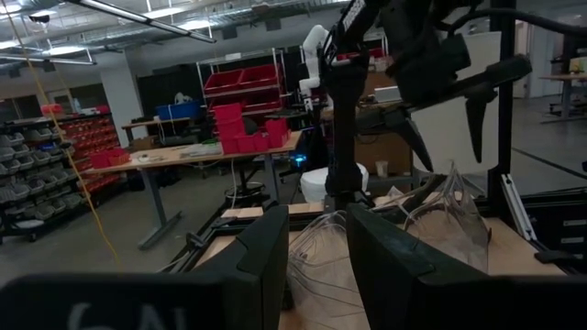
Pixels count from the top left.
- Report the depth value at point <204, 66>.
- 4.813 m.
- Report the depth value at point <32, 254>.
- 2.996 m.
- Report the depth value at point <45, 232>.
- 3.530 m.
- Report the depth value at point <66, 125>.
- 4.078 m.
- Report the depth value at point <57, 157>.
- 3.970 m.
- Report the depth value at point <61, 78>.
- 4.941 m.
